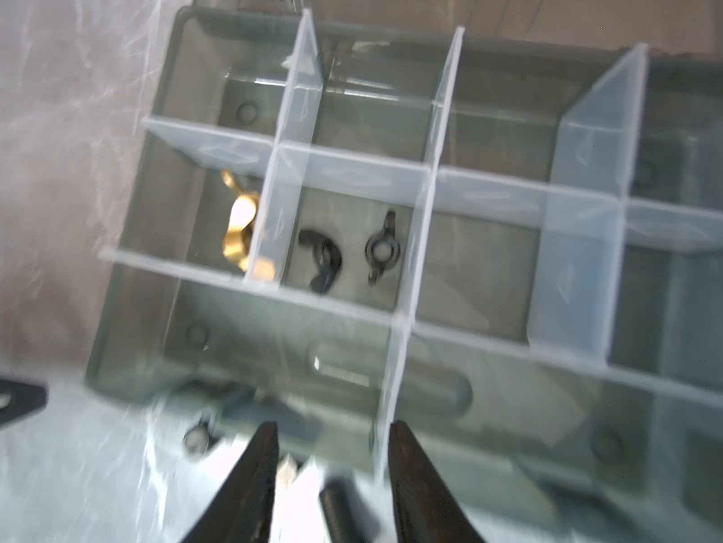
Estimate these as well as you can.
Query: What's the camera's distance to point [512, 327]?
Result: 182 mm
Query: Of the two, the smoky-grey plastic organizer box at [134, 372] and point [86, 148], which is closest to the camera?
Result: the smoky-grey plastic organizer box at [134, 372]
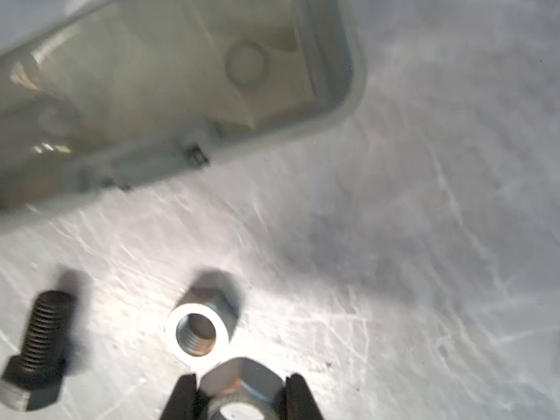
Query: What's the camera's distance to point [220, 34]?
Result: 118 mm
